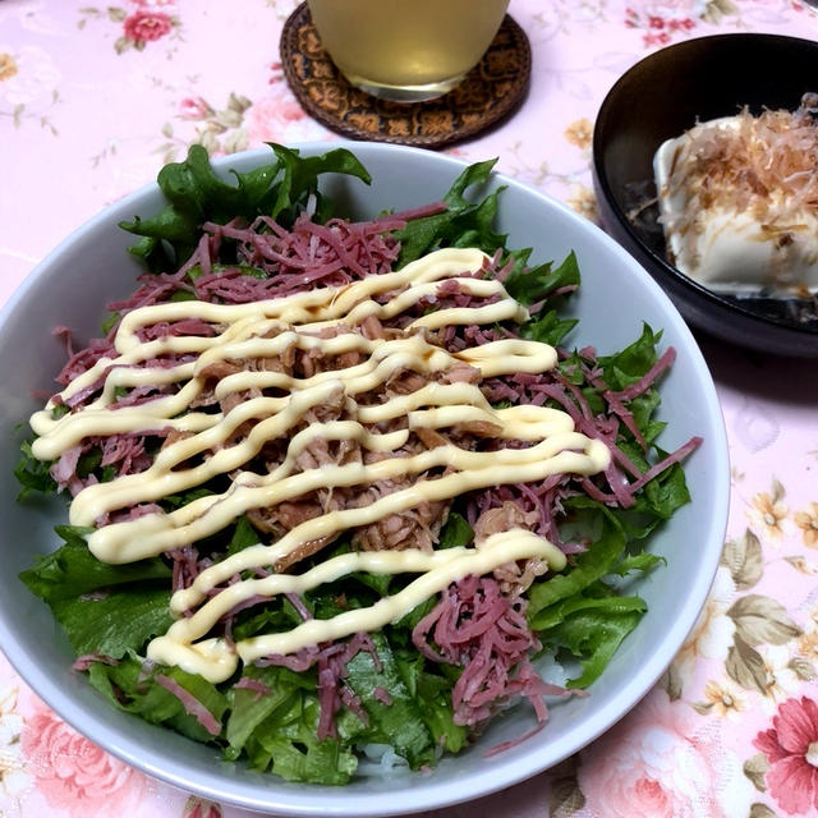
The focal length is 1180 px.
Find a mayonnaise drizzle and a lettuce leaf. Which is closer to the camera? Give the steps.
Mayonnaise drizzle: at (292, 478), depth: about 33.1 cm
Lettuce leaf: at (230, 198), depth: about 40.1 cm
Depths: 33.1 < 40.1
Answer: mayonnaise drizzle
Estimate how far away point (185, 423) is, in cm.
35.1
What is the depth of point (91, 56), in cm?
52.1
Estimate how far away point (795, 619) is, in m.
0.387
